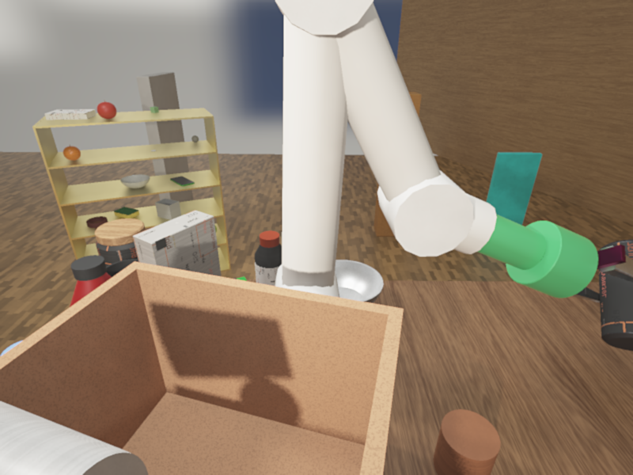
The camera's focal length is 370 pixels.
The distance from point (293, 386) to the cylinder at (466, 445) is 16.3 cm.
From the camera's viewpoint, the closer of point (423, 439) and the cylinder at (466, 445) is the cylinder at (466, 445).
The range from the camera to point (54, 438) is 17.3 cm.
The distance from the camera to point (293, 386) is 36.6 cm.
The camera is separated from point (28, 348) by 26.0 cm.
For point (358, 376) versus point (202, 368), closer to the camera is point (358, 376).
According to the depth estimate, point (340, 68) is 30.4 cm from the camera.
